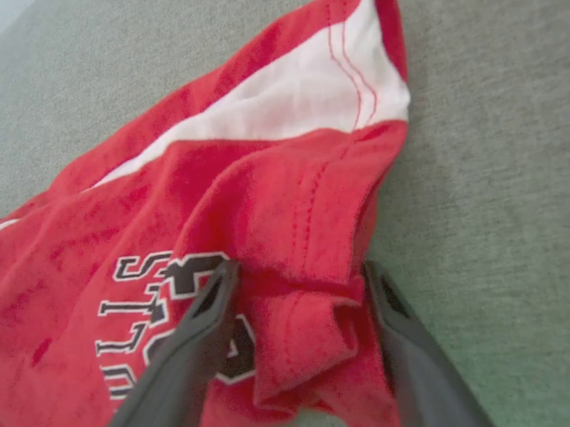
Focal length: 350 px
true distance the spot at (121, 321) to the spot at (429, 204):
11 cm.
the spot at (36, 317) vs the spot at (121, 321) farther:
The spot at (36, 317).
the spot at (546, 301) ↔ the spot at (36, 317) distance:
20 cm.
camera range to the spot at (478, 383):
9 cm.
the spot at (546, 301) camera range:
8 cm.
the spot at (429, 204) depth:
10 cm.
